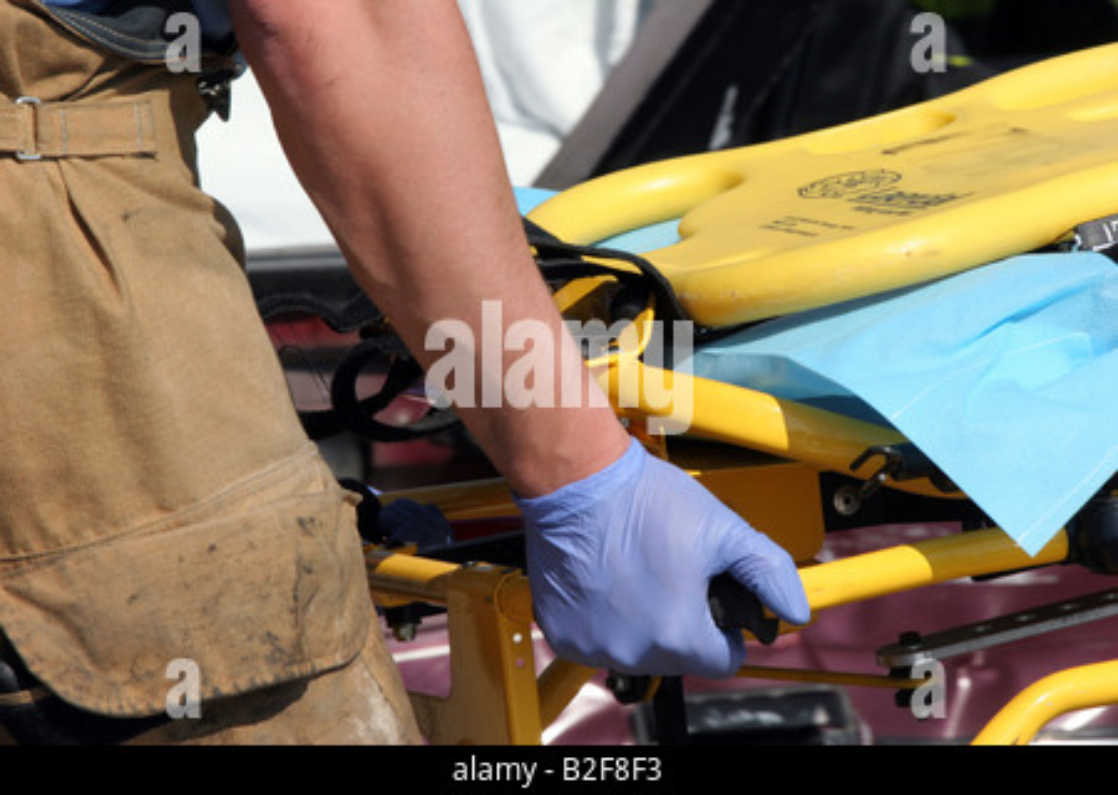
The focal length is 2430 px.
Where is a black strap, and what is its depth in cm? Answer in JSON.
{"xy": [597, 264], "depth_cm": 133.6}
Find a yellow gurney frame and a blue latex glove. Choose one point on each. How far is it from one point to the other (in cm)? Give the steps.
Yellow gurney frame: at (756, 423), depth: about 127.1 cm
Blue latex glove: at (647, 570), depth: about 119.5 cm
Gap in the image plane: about 9.3 cm
Depth gap = 127.1 - 119.5 = 7.6 cm
Distance = sqrt(gap in the image plane^2 + depth gap^2) = sqrt(9.3^2 + 7.6^2) = 12.0 cm
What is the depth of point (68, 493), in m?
1.14
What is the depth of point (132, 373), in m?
1.13
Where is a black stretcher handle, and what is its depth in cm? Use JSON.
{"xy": [741, 609], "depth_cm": 121.5}
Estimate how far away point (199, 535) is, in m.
1.14
